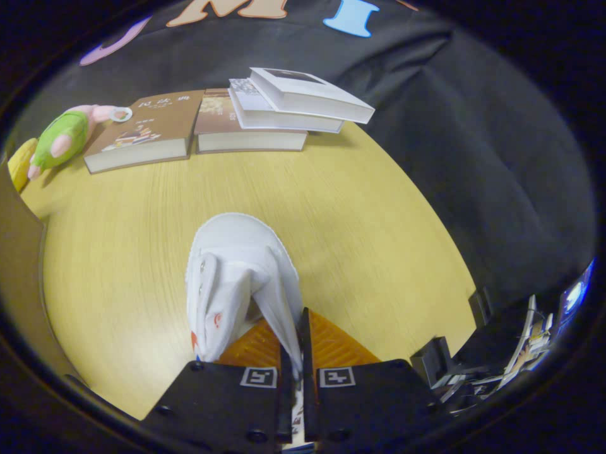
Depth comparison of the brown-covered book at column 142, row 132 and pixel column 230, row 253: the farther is the brown-covered book at column 142, row 132.
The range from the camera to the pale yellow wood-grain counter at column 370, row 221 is 27.3 centimetres.
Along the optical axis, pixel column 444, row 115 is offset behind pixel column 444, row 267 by 29.7 centimetres.
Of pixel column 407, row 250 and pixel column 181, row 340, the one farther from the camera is pixel column 407, row 250.
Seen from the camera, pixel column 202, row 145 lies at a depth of 24.5 centimetres.
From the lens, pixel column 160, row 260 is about 16.5 centimetres away.
